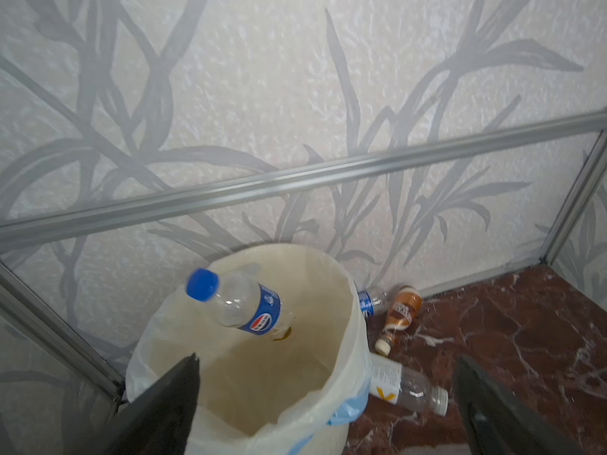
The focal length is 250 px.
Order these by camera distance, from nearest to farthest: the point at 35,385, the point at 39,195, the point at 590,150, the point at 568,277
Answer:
the point at 39,195 → the point at 35,385 → the point at 590,150 → the point at 568,277

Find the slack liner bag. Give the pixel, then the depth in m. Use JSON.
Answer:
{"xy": [356, 346], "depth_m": 0.280}

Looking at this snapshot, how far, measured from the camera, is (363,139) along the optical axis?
44.7cm

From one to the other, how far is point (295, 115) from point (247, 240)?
23.9 cm

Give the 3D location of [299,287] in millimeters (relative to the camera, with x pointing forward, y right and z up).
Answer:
(466, -5, -102)

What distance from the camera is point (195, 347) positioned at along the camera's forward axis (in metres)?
0.39

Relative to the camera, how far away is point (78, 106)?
13.91 inches

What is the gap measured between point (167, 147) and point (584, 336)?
90.6 cm

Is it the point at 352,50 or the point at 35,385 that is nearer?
the point at 352,50

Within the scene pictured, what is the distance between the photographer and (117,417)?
72 millimetres

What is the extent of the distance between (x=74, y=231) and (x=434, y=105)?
24.12 inches

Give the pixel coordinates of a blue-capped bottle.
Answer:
(238, 305)

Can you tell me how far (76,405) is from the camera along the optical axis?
1.783ft

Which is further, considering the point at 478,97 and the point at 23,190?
the point at 478,97

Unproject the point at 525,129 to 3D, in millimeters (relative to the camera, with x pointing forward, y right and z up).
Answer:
(473, 445, 184)

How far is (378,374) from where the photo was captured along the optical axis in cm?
47.7

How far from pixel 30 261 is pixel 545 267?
115.2 centimetres

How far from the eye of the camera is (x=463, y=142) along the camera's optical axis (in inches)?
17.90

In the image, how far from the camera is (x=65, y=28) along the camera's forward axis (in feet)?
1.03
